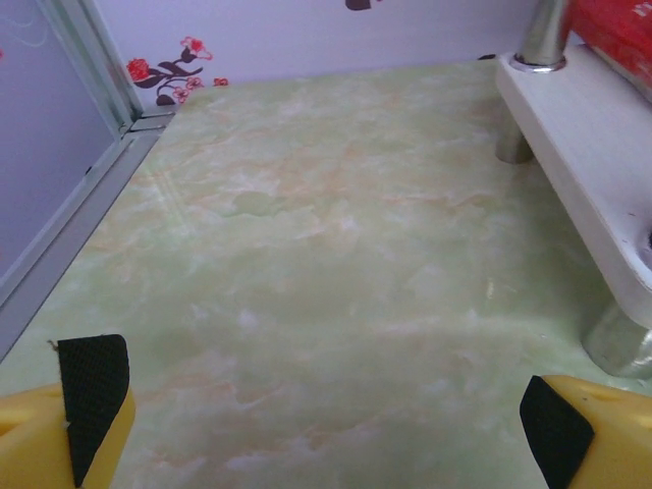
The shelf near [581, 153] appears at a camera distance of 171 mm.
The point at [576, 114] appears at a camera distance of 193 mm.
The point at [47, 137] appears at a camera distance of 377 mm.
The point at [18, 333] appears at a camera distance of 241 mm.
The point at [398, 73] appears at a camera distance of 404 mm.
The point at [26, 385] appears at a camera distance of 202 mm.
